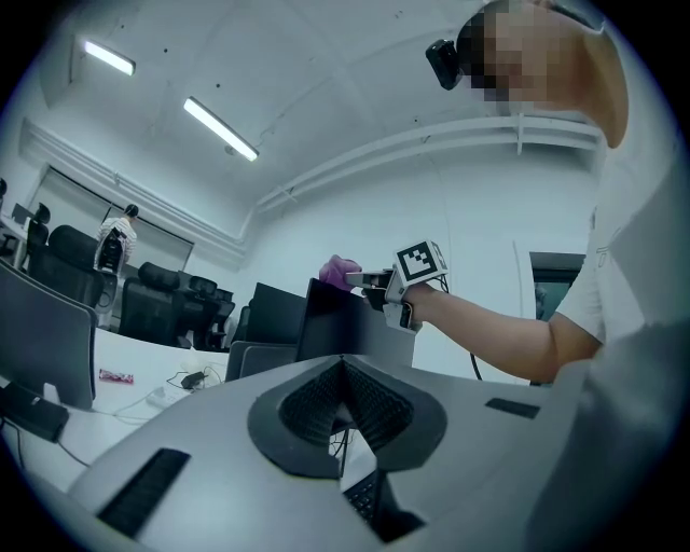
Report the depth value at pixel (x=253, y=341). 1.8 feet.
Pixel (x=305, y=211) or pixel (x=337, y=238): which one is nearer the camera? Pixel (x=337, y=238).
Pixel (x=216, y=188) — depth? 8.1 feet.
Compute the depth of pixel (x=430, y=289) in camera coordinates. 0.9 feet.
